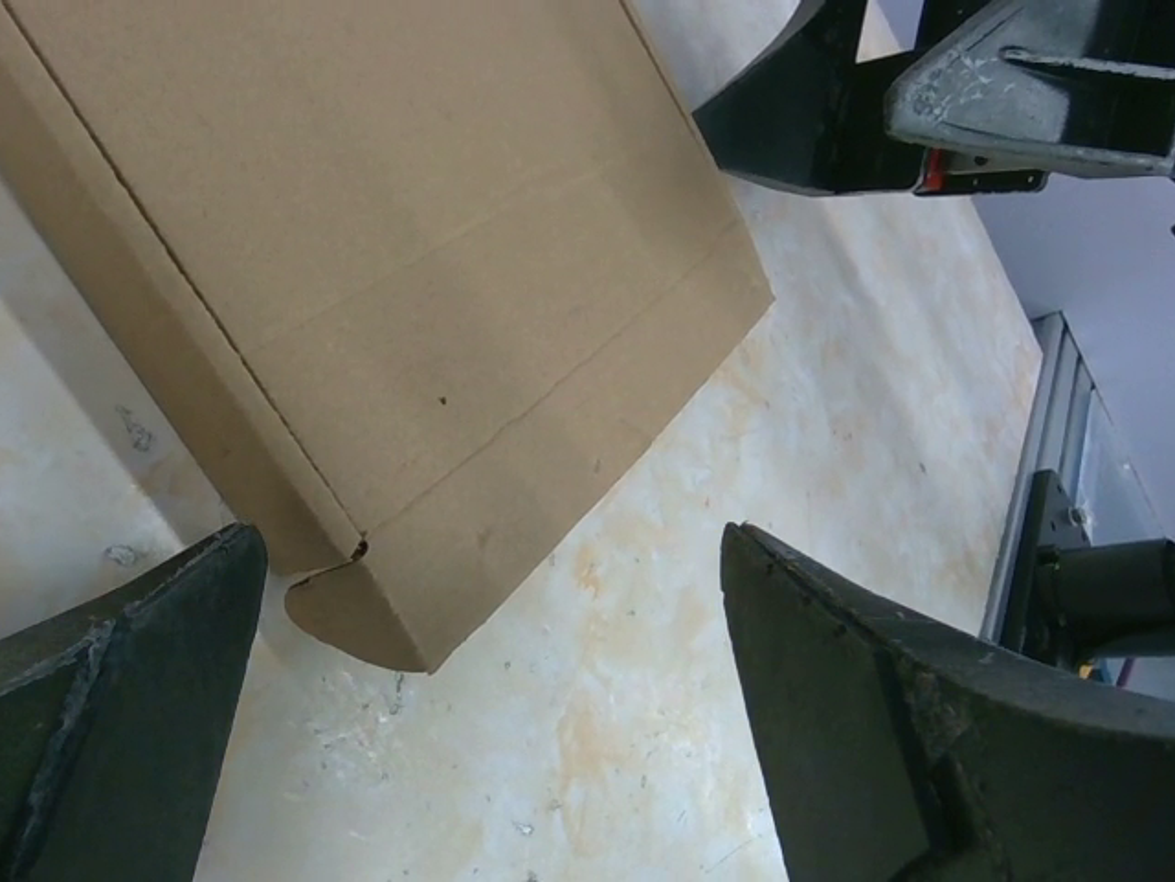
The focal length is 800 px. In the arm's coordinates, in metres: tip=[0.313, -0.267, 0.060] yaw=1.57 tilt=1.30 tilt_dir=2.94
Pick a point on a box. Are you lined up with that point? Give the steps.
Box: pixel (380, 210)
Where the gripper would land if lowered straight down: (440, 559)
Offset right in the image ≈ -0.021 m
Offset up in the image ≈ 0.073 m
Image right, in the arm's axes = (cos(yaw), sin(yaw)) = (cos(1.57), sin(1.57)) = (0.001, 1.000)
Image up, in the arm's axes = (-sin(yaw), cos(yaw)) = (-1.000, 0.001)
Move = offset right × image right + offset up × image up = -0.021 × (0.001, 1.000) + 0.073 × (-1.000, 0.001) = (-0.073, -0.021) m
Target = tip + move = (0.313, -0.267) + (-0.073, -0.021) = (0.240, -0.288) m
Distance to move = √((-0.073)² + (-0.021)²) = 0.076 m
Lined up (within 0.02 m)? 0.076 ≥ 0.02, so no
